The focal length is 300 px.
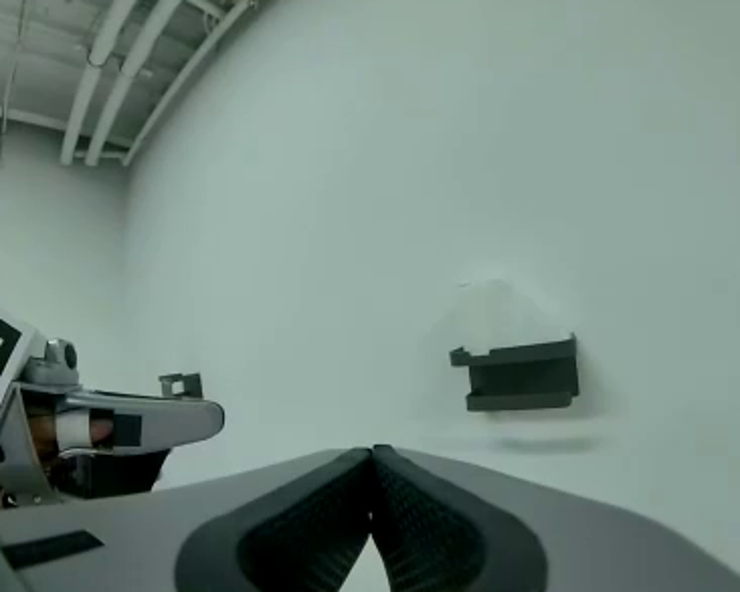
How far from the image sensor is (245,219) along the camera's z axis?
85.0cm

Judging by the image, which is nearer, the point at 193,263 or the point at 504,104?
the point at 504,104

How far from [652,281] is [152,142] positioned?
7.485 ft

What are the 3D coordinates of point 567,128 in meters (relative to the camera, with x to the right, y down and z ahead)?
(0.314, -0.268, 0.400)

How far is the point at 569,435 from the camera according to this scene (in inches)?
15.37

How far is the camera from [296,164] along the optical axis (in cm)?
73.8

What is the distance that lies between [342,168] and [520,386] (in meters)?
0.561

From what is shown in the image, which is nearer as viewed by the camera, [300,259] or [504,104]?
[504,104]

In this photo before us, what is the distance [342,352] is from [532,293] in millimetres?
383

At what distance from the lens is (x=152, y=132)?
5.090 feet

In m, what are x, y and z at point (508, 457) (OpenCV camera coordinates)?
(0.224, 0.263, 0.438)

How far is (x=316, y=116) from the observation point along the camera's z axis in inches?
27.89

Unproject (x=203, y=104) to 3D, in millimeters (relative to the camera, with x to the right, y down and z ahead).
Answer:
(-745, -854, 1132)

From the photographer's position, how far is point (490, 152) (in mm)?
472

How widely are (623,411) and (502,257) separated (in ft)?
0.975

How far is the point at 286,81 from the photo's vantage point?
796 millimetres

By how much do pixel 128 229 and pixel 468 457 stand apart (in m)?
2.194

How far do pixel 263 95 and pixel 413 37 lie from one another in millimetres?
535

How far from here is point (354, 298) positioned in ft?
2.022

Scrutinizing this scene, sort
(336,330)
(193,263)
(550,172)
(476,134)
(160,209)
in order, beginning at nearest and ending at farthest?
(550,172)
(476,134)
(336,330)
(193,263)
(160,209)

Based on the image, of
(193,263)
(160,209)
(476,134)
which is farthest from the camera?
(160,209)

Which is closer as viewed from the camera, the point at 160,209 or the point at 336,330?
the point at 336,330

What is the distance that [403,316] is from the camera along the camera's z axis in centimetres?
55.5
